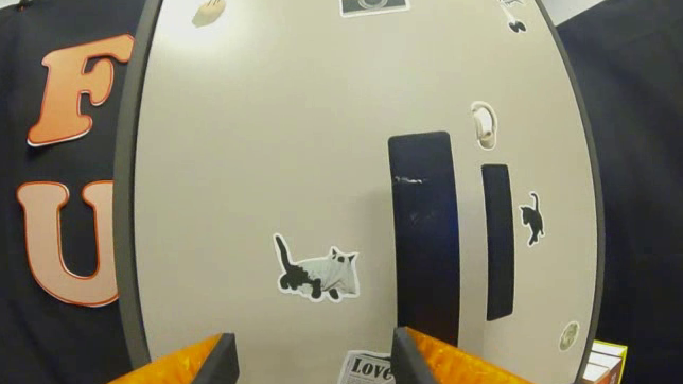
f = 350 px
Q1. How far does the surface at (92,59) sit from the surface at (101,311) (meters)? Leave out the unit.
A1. 0.659

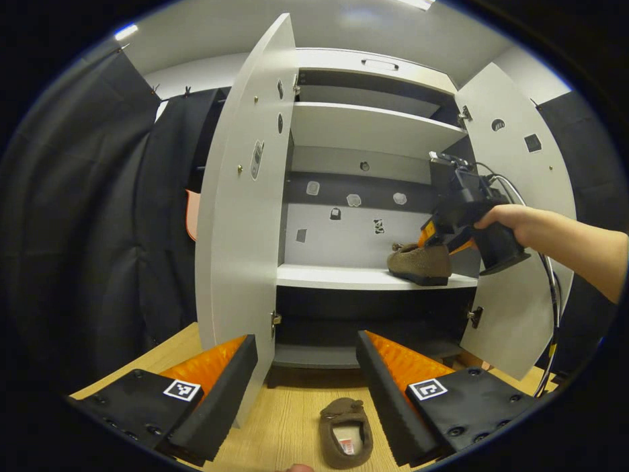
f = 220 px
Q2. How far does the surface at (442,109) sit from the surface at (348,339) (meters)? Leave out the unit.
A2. 0.897

